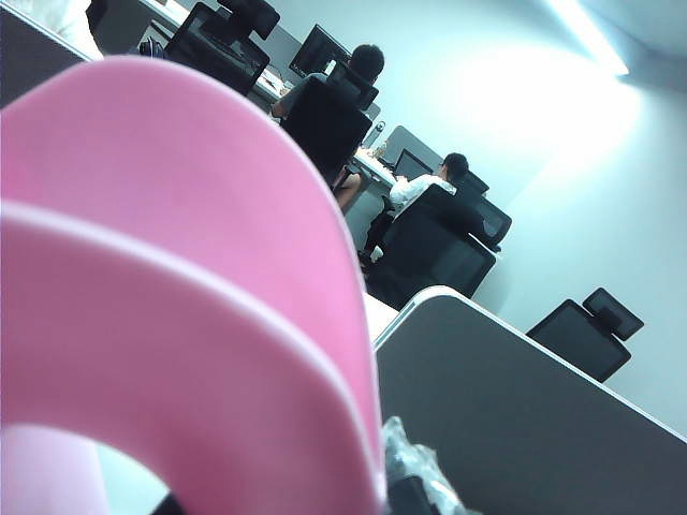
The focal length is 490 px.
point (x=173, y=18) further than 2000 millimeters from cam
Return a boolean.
true

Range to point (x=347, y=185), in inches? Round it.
Maybe 135 inches.

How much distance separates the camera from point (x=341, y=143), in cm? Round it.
Maybe 296 centimeters.

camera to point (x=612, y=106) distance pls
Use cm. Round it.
Roughly 388 centimeters.

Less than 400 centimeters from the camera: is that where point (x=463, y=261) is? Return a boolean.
true

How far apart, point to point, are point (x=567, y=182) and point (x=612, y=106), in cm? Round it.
About 71 centimeters, straight-line.

